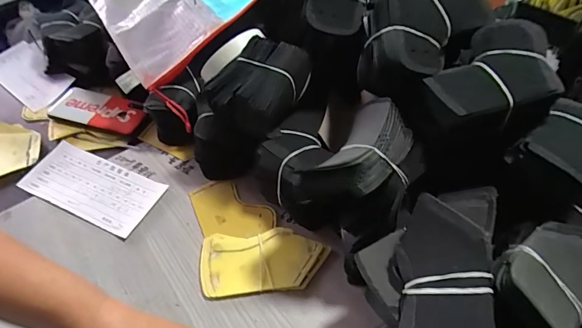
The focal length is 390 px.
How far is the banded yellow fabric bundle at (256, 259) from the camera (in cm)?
48.0
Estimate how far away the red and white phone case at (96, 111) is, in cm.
65.7
